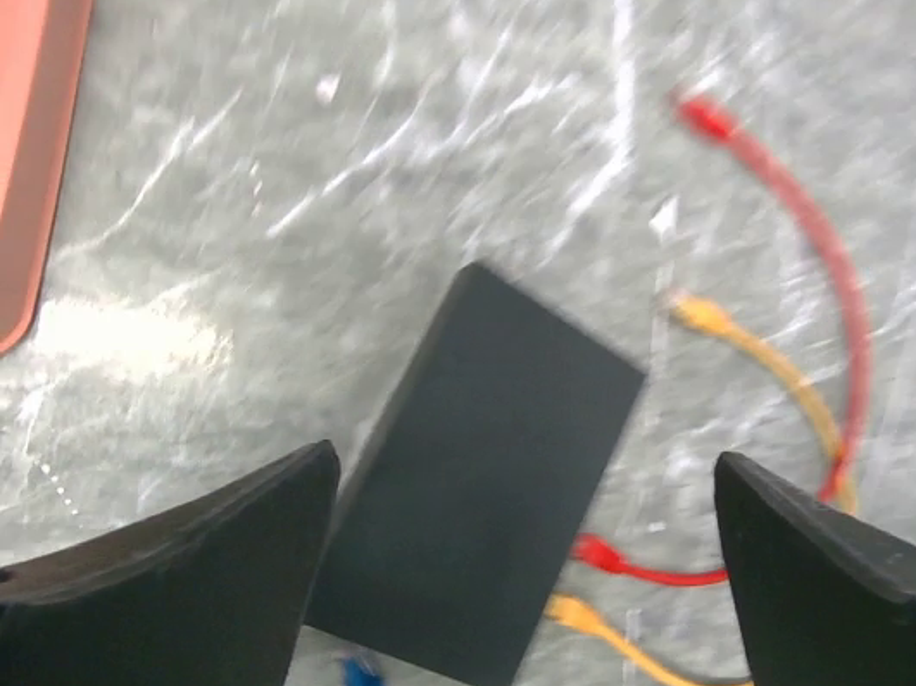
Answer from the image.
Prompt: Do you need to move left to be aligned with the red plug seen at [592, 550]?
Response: Nope

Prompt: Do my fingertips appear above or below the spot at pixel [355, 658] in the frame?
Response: Above

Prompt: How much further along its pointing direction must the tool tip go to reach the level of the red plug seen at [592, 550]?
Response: 5.9 centimetres

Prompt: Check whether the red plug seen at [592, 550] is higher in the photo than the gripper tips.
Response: Nope

